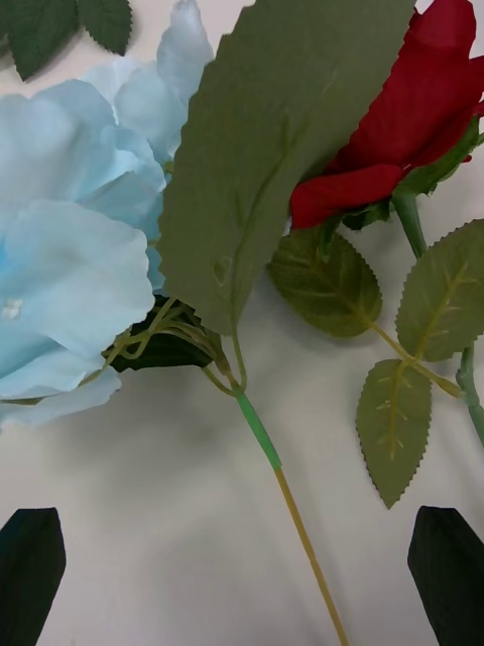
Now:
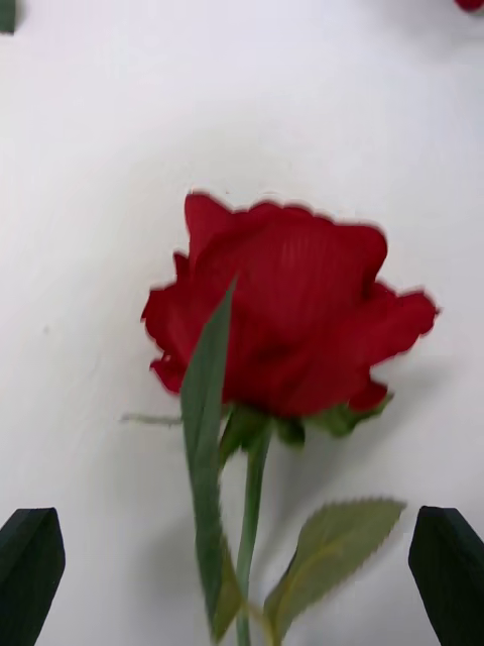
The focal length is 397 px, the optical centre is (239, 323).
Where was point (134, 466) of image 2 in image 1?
[189, 541]
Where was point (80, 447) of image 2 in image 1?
[140, 511]
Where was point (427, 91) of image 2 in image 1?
out of view
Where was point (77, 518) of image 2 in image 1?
[130, 579]
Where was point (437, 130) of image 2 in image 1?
out of view
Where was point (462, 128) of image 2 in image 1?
out of view
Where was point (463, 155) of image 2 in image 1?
out of view
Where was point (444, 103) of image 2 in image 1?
out of view
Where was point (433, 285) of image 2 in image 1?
out of view
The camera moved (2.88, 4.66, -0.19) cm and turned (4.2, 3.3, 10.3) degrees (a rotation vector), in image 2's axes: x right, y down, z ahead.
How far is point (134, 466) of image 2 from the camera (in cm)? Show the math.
Match in image 1: (189, 541)
Lens distortion: small
With the camera's turn undone = (189, 541) rotated by (-4.2, -3.3, -10.3) degrees = (208, 590)
Parallax in y = 590 - 466 = 124 px
Pixels from centre = 590 - 323 = 267 px
Depth = (focal length · move down - pixels from centre · move ahead) / parallax = (397 · 4.66 - 267 · (-0.19)) / 124 = (1850.02 - (-50.73)) / 124 = 1900.75 / 124 = 15.3 cm
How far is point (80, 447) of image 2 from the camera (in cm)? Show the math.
Match in image 1: (140, 511)
Lens distortion: small
With the camera's turn undone = (140, 511) rotated by (-4.2, -3.3, -10.3) degrees = (151, 569)
Parallax in y = 569 - 447 = 122 px
Pixels from centre = 569 - 323 = 246 px
Depth = (focal length · move down - pixels from centre · move ahead) / parallax = (397 · 4.66 - 246 · (-0.19)) / 122 = (1850.02 - (-46.74)) / 122 = 1896.76 / 122 = 15.5 cm
